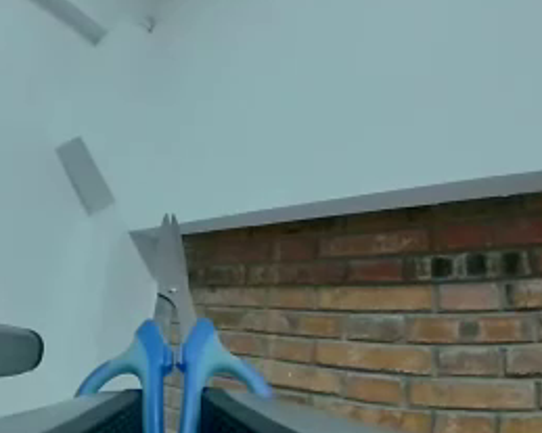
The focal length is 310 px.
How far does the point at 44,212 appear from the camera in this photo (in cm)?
72.8

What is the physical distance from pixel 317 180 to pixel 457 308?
360mm

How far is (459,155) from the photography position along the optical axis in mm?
527

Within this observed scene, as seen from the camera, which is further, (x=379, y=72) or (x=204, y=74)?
(x=204, y=74)

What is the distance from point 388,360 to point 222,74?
81.9 centimetres

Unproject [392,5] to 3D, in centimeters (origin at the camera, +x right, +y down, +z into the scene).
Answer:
(30.6, -48.6, 68.3)

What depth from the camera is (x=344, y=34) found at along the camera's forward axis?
71.6 centimetres

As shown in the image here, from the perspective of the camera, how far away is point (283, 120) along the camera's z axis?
71.4cm

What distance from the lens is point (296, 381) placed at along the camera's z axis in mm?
648

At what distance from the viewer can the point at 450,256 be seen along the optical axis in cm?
61.1

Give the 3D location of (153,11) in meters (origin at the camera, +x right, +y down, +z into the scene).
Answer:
(-0.463, -0.919, 1.190)

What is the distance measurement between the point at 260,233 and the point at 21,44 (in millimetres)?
944

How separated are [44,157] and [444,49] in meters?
1.028

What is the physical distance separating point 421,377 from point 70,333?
86.5 centimetres

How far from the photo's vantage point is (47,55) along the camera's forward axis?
2.598 feet

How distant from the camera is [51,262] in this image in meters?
0.719

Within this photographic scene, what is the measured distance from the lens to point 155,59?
1.036 m

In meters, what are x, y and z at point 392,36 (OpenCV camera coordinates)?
(0.280, -0.387, 0.657)

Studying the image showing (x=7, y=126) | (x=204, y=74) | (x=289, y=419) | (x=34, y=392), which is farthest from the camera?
(x=204, y=74)

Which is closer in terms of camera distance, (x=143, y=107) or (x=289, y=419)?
(x=289, y=419)

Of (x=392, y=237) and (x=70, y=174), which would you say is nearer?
(x=392, y=237)

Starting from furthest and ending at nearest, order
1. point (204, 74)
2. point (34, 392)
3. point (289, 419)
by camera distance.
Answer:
point (204, 74) → point (34, 392) → point (289, 419)

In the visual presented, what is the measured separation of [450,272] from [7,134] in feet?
3.665
